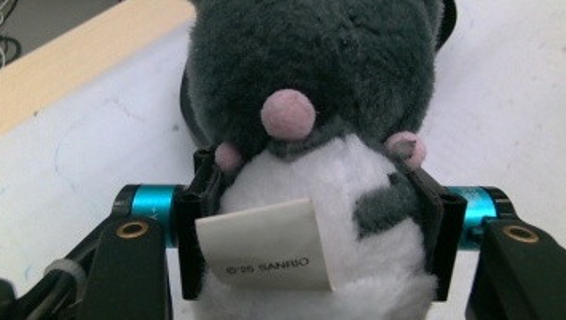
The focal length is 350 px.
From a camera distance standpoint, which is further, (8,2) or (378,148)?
(8,2)

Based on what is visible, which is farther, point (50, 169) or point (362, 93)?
point (50, 169)

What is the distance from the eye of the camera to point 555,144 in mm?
316

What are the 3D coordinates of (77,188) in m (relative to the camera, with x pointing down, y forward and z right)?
(0.023, 0.266, -0.162)

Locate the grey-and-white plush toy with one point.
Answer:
(314, 121)

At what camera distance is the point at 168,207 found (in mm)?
86

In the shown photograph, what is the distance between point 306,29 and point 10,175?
296 mm

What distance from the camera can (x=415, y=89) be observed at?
0.275 ft

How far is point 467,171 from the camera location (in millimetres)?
298

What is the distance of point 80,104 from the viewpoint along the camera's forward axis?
296 mm

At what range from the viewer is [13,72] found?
0.325 metres

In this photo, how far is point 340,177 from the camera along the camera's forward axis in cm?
7.4

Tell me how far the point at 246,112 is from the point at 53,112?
28.5 centimetres

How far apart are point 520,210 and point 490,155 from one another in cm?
5.1

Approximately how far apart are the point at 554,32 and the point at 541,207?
208 mm

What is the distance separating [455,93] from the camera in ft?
1.085

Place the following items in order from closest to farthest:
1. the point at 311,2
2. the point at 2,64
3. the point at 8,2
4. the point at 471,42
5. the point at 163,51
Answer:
1. the point at 311,2
2. the point at 163,51
3. the point at 471,42
4. the point at 2,64
5. the point at 8,2

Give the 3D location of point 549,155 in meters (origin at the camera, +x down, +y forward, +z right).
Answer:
(-0.004, 0.311, 0.234)
